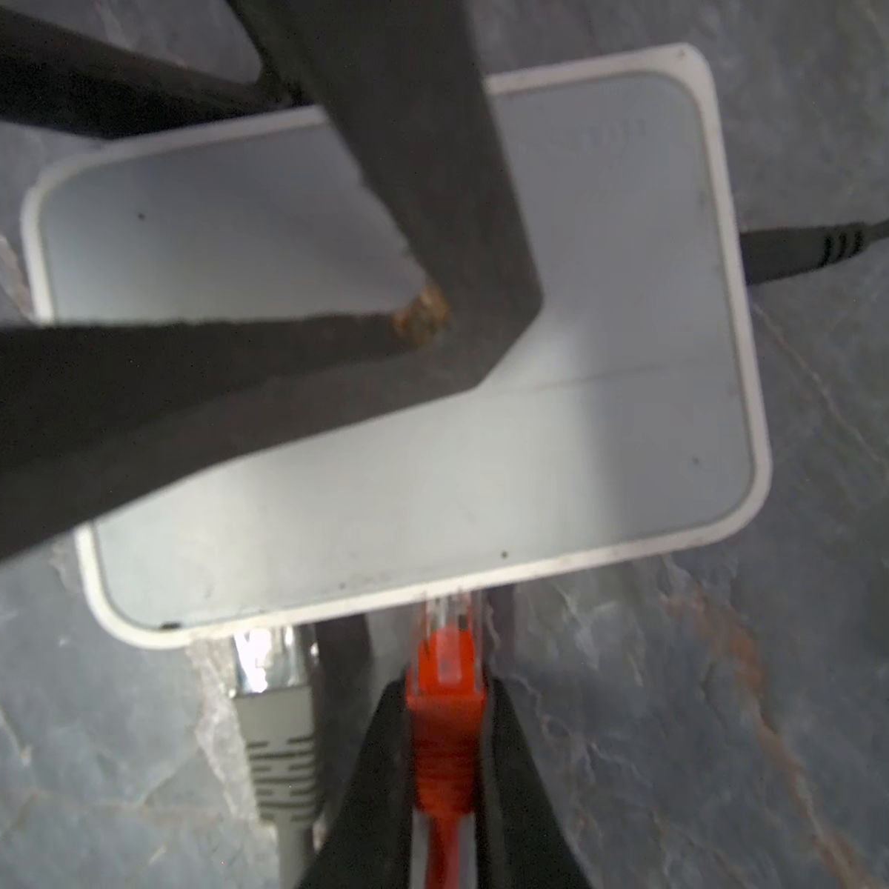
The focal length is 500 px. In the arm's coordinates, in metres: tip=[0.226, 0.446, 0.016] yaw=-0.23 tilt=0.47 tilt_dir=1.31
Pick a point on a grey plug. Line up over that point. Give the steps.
Grey plug: pixel (272, 676)
Where the gripper would land: (434, 701)
Error right in the image ~ -0.029 m
Error up in the image ~ 0.009 m
Image right, in the arm's axes = (cos(yaw), sin(yaw)) = (cos(-0.23), sin(-0.23)) = (0.974, -0.228)
Image up, in the arm's axes = (-sin(yaw), cos(yaw)) = (0.228, 0.974)
Move = error right * image right + error up * image up = -0.029 * (0.974, -0.228) + 0.009 * (0.228, 0.974) = (-0.026, 0.015) m
Goal = tip + move = (0.226, 0.446) + (-0.026, 0.015) = (0.200, 0.461) m
Length of the move = sqrt((-0.026)**2 + 0.015**2) = 0.030 m
Lined up before the move (within 0.02 m)? 0.030 >= 0.02, so no
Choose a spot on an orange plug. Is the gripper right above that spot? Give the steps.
Orange plug: pixel (446, 647)
Where the gripper would land: (434, 701)
Error right in the image ~ 0.003 m
Error up in the image ~ 0.015 m
Image right, in the arm's axes = (cos(yaw), sin(yaw)) = (cos(-0.23), sin(-0.23)) = (0.974, -0.228)
Image up, in the arm's axes = (-sin(yaw), cos(yaw)) = (0.228, 0.974)
Move = error right * image right + error up * image up = 0.003 * (0.974, -0.228) + 0.015 * (0.228, 0.974) = (0.006, 0.014) m
Goal = tip + move = (0.226, 0.446) + (0.006, 0.014) = (0.232, 0.460) m
Length of the move = sqrt(0.006**2 + 0.014**2) = 0.015 m
Lined up (within 0.02 m)? 0.015 < 0.02, so yes
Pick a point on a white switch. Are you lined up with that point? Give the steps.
White switch: pixel (607, 461)
Where the gripper would land: (434, 701)
Error right in the image ~ 0.026 m
Error up in the image ~ 0.045 m
Image right, in the arm's axes = (cos(yaw), sin(yaw)) = (cos(-0.23), sin(-0.23)) = (0.974, -0.228)
Image up, in the arm's axes = (-sin(yaw), cos(yaw)) = (0.228, 0.974)
Move = error right * image right + error up * image up = 0.026 * (0.974, -0.228) + 0.045 * (0.228, 0.974) = (0.036, 0.038) m
Goal = tip + move = (0.226, 0.446) + (0.036, 0.038) = (0.262, 0.484) m
Length of the move = sqrt(0.036**2 + 0.038**2) = 0.052 m
Lined up (within 0.02 m)? 0.052 >= 0.02, so no
